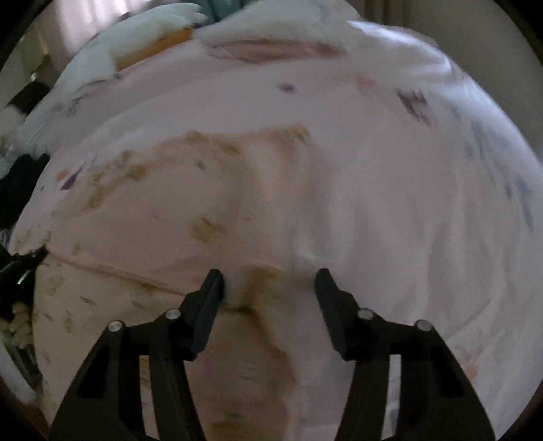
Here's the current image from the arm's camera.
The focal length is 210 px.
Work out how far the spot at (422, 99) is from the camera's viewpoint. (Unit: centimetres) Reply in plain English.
The spot at (422, 99) sits 20.6 cm from the camera.
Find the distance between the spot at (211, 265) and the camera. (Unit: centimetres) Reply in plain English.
The spot at (211, 265) has a depth from the camera of 12.7 cm.
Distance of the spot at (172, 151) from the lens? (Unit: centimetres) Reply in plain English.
The spot at (172, 151) has a depth from the camera of 19.9 cm.
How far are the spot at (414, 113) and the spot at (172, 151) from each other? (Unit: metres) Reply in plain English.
A straight line from the spot at (414, 113) to the spot at (172, 151) would be 0.293 m long.
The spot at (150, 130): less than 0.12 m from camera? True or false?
False.
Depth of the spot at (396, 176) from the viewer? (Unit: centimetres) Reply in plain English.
The distance from the camera to the spot at (396, 176) is 14.5 cm.
